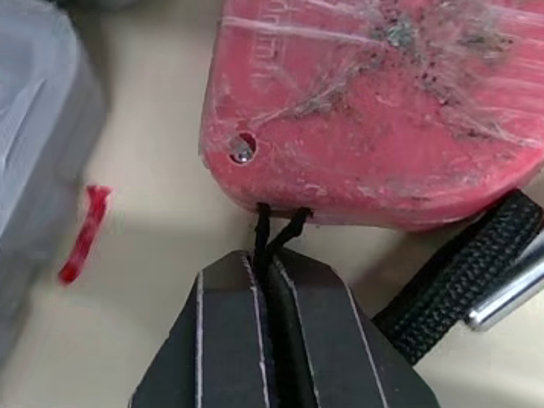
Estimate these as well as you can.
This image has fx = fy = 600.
measured depth of the red tape measure at 396,46 (inches) = 3.7
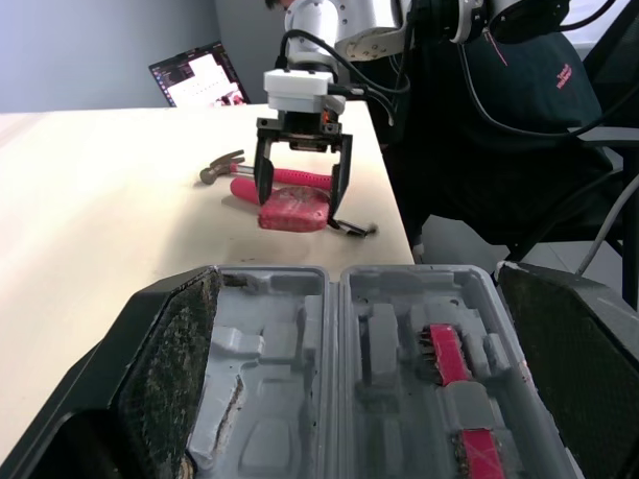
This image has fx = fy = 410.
measured depth of the point at 299,268 (inches) = 12.8
